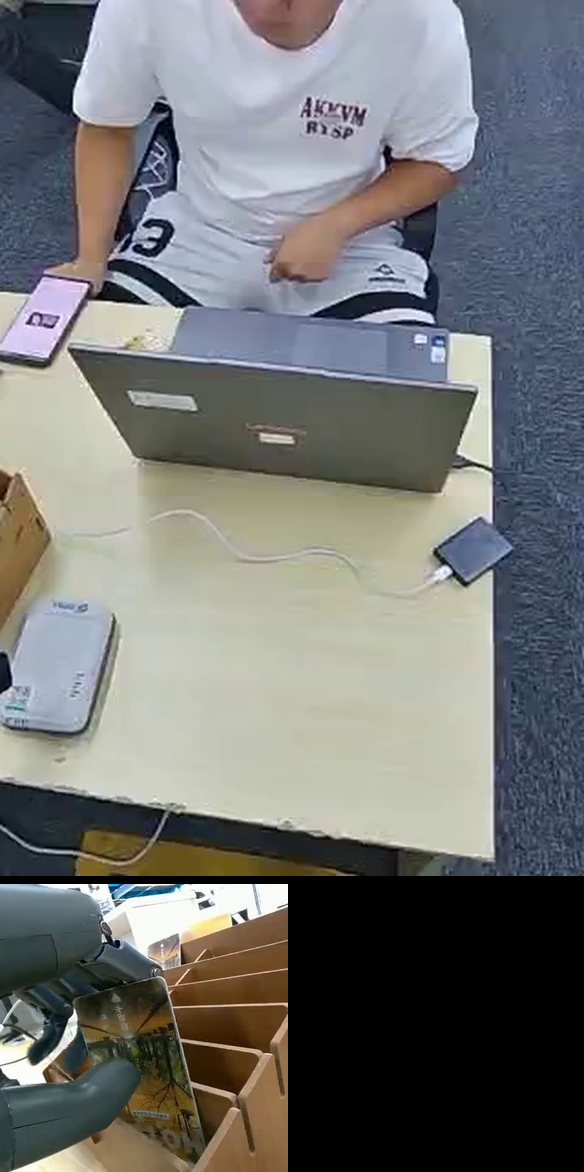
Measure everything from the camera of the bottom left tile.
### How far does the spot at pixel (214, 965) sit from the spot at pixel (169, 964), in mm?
72 millimetres.

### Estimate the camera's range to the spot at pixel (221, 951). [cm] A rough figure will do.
23 centimetres.

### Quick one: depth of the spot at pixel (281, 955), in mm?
170 millimetres.

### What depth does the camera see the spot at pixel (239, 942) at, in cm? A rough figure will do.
22 centimetres.

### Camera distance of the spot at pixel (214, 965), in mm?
211 millimetres.

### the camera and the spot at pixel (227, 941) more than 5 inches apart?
Yes.

